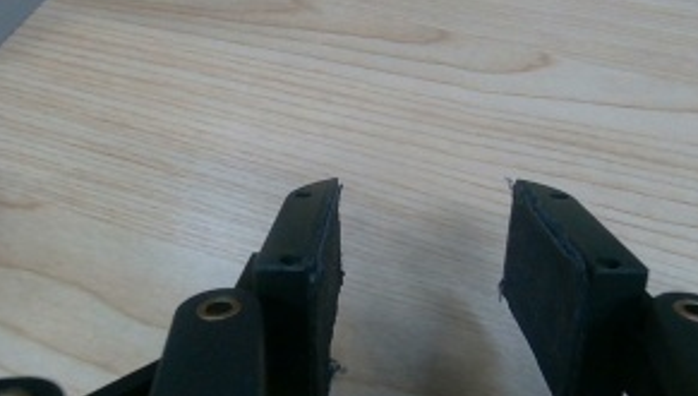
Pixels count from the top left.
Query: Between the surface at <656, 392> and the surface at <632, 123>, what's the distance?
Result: 109 mm.
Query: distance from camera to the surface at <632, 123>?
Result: 151 mm.
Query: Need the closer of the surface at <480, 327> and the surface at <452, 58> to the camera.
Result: The surface at <480, 327>.
